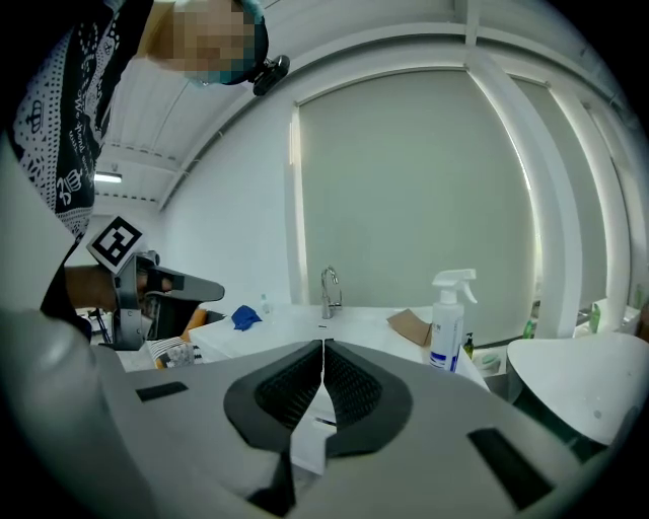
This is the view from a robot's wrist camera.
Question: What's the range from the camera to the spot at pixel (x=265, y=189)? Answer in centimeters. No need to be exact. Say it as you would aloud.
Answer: ninety-seven centimetres

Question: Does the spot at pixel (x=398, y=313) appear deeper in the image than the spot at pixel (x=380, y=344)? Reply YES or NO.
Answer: YES

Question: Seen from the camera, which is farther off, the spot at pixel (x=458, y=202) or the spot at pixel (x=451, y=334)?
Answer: the spot at pixel (x=458, y=202)

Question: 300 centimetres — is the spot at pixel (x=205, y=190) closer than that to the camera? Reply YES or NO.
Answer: YES

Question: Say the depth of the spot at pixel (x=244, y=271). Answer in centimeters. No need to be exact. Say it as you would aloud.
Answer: one hundred eight centimetres

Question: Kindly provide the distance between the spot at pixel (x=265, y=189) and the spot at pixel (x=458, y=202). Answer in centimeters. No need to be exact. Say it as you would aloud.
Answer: one hundred twenty-two centimetres

